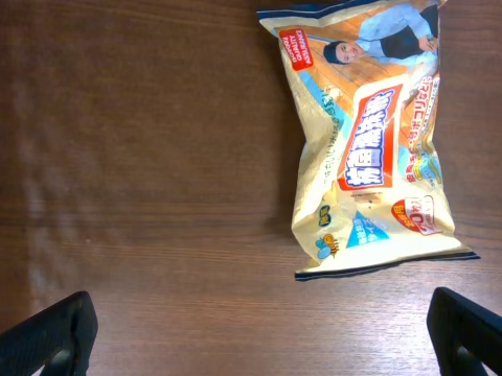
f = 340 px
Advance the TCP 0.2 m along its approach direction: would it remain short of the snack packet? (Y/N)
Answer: N
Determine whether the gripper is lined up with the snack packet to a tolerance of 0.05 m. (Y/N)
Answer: N
